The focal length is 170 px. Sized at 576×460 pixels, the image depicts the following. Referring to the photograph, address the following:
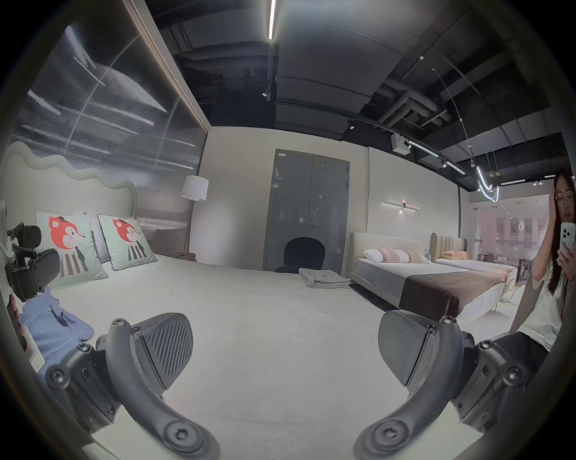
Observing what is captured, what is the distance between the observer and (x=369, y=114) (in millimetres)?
2936

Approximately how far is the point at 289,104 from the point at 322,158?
46.93 inches

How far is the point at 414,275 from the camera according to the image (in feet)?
4.749

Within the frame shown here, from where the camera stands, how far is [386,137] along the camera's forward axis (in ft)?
10.302

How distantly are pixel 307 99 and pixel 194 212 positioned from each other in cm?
262.4

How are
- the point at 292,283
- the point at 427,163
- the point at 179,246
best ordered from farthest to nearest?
the point at 427,163 → the point at 179,246 → the point at 292,283

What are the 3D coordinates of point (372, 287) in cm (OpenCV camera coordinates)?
(117.3, 78.7, 209.8)

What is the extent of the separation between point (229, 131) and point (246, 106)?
0.712m

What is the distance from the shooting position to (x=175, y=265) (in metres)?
1.047

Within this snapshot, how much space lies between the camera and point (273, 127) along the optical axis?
2.897 m

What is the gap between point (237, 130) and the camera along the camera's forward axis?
2828 millimetres

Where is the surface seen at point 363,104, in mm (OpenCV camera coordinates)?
(1091, -1841, 1864)

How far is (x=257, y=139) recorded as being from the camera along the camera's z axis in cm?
286.0

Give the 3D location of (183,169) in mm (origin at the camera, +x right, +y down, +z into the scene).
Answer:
(-1629, -961, 2225)

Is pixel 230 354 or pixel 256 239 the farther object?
pixel 256 239

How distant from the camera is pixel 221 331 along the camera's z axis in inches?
17.49

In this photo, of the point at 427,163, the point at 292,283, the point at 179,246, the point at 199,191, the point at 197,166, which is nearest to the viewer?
the point at 292,283

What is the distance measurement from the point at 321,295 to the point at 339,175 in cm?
265.5

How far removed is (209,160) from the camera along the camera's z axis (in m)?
2.777

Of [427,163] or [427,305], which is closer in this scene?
[427,305]

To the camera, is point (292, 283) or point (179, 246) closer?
point (292, 283)

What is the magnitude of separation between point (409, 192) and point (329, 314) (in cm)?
374.1

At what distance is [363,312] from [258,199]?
99.15 inches
